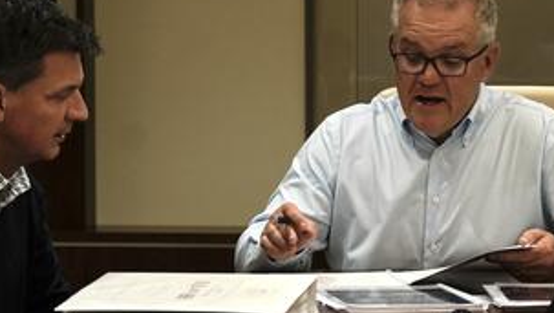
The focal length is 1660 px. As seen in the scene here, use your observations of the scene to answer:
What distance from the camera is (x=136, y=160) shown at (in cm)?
570

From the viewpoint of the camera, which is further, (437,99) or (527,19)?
(527,19)

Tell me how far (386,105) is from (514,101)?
278mm

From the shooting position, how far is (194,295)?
251cm

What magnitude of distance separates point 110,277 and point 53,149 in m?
0.23

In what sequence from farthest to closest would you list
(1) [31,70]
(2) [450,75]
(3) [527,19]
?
1. (3) [527,19]
2. (2) [450,75]
3. (1) [31,70]

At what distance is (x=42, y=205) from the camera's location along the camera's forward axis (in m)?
2.91

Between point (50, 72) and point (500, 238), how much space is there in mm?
1132

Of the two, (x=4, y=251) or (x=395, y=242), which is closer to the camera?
(x=4, y=251)

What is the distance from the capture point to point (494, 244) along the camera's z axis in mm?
3398

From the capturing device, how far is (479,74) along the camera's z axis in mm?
3490

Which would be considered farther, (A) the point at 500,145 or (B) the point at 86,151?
(B) the point at 86,151

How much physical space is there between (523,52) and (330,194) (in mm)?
1988

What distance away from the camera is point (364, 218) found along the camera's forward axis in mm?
3511

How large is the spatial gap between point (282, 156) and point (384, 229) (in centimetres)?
214

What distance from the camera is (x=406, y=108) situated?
350 cm

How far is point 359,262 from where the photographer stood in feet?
11.4

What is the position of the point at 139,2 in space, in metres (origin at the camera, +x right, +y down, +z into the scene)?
(-0.46, -0.52, 5.61)

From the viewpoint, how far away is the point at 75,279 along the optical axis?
4.47 m

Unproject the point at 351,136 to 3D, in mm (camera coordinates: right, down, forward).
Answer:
(162, -43, 3586)

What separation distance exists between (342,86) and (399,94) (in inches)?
76.7

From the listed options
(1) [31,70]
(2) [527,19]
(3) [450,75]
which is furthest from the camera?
(2) [527,19]

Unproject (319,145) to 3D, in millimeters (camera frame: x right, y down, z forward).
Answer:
(91, -24, 3597)
